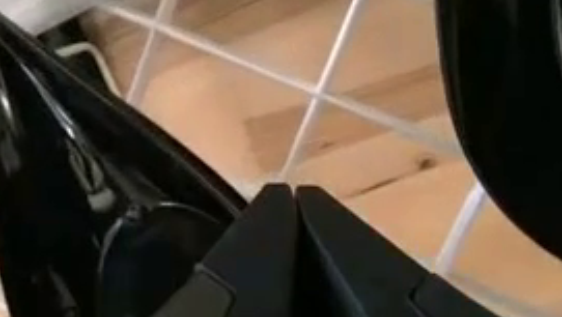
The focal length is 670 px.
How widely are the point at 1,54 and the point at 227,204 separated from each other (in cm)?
5.0

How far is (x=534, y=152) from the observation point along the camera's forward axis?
10.6cm

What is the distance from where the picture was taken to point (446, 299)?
0.071 m

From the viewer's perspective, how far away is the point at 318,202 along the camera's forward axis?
0.325 ft

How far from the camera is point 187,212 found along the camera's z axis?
12.3cm

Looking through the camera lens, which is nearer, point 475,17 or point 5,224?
point 475,17

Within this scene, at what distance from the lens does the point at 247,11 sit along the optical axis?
26.8cm

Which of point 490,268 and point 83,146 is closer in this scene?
point 83,146

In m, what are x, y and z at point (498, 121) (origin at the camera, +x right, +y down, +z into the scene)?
(0.033, -0.006, 0.104)

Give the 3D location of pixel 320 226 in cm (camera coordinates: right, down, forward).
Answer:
(0.5, 0.9, 9.0)

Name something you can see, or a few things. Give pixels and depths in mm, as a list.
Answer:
- teardrop plate [40,193]: 124 mm

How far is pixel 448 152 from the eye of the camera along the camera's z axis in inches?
10.60

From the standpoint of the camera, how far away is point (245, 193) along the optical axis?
0.943 ft

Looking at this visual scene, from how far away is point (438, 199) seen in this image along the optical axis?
0.275m

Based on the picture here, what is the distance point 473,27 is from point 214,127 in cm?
19.1

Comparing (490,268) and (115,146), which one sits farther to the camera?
(490,268)

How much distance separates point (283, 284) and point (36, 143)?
69 mm

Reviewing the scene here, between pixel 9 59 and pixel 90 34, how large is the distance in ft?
0.551
